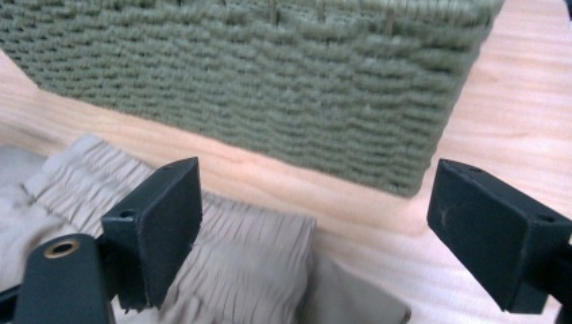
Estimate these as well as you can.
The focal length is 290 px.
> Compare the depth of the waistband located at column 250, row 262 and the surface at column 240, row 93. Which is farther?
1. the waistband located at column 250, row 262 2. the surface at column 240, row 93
2. the surface at column 240, row 93
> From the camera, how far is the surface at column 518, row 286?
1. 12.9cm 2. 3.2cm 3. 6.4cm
3. 6.4cm
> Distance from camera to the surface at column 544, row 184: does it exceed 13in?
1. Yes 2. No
2. No
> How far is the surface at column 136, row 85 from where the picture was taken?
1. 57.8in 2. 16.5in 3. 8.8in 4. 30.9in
3. 8.8in
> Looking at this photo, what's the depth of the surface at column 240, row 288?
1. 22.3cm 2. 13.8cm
2. 13.8cm
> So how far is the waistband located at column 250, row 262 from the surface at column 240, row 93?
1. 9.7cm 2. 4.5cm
1. 9.7cm
